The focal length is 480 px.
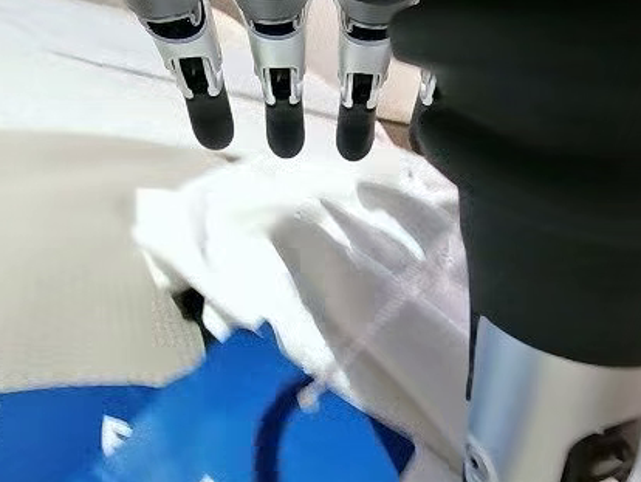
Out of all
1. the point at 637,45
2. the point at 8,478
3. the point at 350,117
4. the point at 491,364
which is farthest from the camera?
the point at 350,117

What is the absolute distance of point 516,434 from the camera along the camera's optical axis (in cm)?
7.1

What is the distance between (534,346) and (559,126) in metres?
0.029

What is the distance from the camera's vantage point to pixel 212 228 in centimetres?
20.9

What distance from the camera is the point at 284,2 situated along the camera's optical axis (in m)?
0.105

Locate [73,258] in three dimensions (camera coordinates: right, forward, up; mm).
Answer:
(-96, 187, -7)

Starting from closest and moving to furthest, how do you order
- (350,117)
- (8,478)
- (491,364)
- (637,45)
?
1. (637,45)
2. (491,364)
3. (8,478)
4. (350,117)

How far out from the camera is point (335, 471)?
111 mm

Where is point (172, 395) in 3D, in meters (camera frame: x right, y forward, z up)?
(-0.037, 0.120, -0.039)

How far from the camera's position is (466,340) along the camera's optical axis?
14.2 centimetres

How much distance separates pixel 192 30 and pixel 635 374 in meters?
0.107

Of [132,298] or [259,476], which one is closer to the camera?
[259,476]

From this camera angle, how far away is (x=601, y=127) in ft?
0.157

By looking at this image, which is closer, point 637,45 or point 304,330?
point 637,45

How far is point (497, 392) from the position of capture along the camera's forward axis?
2.80 inches

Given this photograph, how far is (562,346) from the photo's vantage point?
0.062 m

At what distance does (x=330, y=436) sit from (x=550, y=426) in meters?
0.062

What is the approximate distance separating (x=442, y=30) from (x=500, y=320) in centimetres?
3.8

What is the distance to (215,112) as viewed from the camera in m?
0.152

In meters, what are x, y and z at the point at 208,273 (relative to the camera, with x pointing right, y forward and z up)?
(-0.043, 0.182, -0.012)

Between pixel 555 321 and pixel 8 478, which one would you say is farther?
pixel 8 478

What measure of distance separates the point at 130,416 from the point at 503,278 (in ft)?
0.319

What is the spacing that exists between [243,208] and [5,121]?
202 millimetres
